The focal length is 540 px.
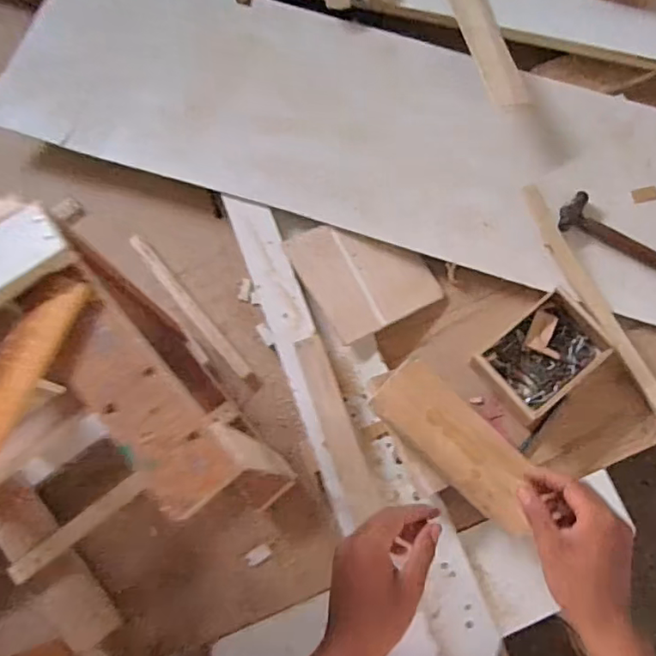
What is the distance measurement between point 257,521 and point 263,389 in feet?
0.513

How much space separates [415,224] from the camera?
0.708 m

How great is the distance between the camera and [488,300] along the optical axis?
0.679m

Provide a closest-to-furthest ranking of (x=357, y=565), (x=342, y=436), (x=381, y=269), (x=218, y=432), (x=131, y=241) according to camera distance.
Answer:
1. (x=218, y=432)
2. (x=357, y=565)
3. (x=342, y=436)
4. (x=381, y=269)
5. (x=131, y=241)

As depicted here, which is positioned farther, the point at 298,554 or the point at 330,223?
the point at 330,223

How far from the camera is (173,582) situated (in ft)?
2.157

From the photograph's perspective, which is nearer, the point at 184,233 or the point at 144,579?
the point at 144,579

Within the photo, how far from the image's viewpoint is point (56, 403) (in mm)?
407

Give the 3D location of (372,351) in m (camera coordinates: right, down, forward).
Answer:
(0.058, 0.030, 0.668)

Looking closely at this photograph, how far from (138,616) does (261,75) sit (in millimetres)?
735

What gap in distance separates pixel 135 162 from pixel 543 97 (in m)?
0.580

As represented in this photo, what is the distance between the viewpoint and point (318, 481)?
2.070 feet

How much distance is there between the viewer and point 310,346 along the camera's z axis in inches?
26.08

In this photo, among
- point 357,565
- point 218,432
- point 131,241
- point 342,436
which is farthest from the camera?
point 131,241

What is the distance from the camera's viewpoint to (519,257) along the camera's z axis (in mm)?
674

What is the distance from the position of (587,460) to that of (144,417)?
1.672ft

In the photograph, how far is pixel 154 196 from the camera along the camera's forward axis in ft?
2.610

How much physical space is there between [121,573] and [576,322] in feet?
2.007

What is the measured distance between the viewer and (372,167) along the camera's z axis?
75.1 centimetres

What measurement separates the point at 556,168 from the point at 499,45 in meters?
0.186

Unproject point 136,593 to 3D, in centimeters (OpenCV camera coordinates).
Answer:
(-21.5, 30.7, 65.5)

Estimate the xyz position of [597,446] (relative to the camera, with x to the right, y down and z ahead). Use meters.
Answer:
(0.331, 0.146, 0.619)

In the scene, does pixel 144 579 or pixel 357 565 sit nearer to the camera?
pixel 357 565
